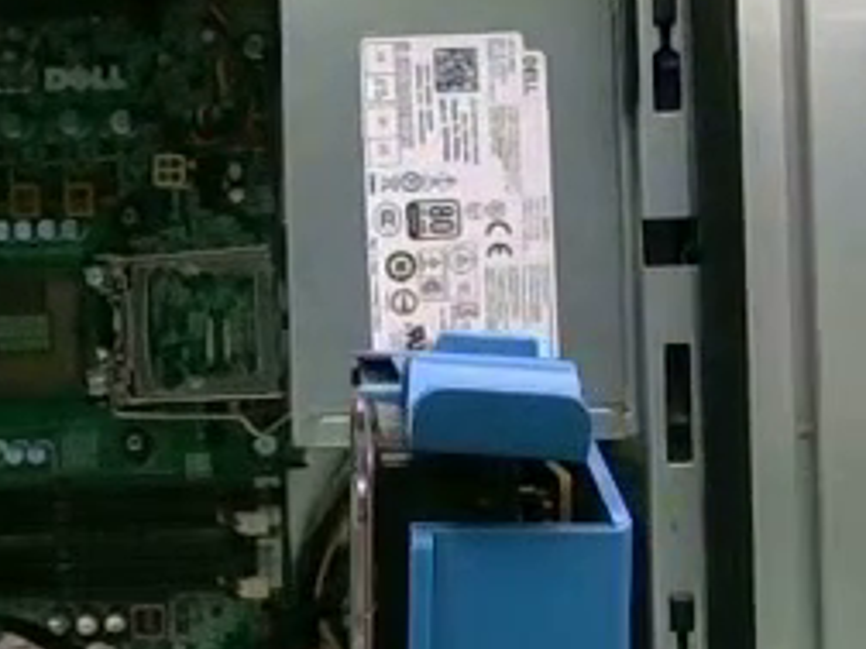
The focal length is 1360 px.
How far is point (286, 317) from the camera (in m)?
0.311
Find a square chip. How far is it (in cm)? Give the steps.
Position in the image: (15, 317)
Opposite edges: (20, 272), (20, 396)
Apparent size = 396 - 272 = 124 px
Actual size ≈ 4.1 cm
Distance = focal length × actual size / apparent size = 1360 × 4.1 / 124 = 45.0 cm
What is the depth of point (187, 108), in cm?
44.9
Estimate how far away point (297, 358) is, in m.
0.309
